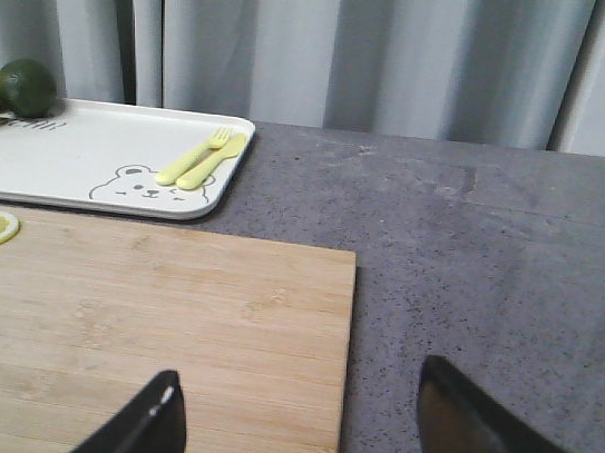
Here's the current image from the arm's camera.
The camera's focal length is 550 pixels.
Q1. Is the wooden cutting board at 65,316 within a radius of 200mm around the gripper fingertips?
A1. No

